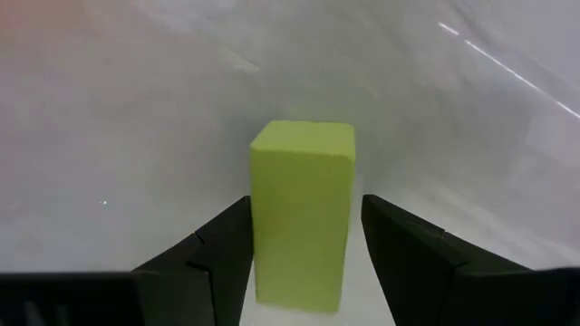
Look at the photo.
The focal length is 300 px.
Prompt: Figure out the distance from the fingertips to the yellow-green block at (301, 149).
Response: 33 mm

